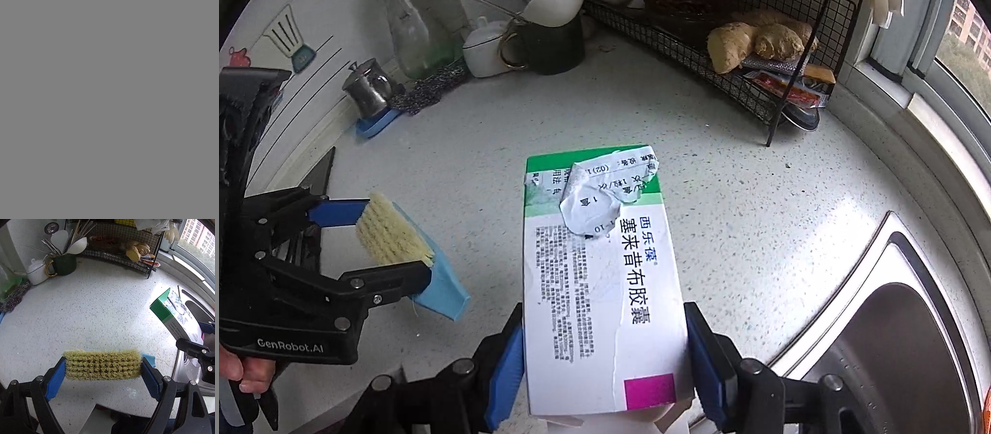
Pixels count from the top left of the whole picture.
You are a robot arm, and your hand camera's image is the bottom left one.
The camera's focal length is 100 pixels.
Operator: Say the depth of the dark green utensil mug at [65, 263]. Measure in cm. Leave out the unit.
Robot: 26.0
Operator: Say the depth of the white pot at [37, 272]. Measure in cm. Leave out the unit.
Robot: 23.3
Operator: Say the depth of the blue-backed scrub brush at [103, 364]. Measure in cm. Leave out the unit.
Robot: 9.9
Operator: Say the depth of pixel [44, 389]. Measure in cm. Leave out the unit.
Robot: 5.1
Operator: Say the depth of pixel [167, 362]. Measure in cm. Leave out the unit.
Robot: 19.8
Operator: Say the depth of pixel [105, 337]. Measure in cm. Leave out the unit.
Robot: 21.3
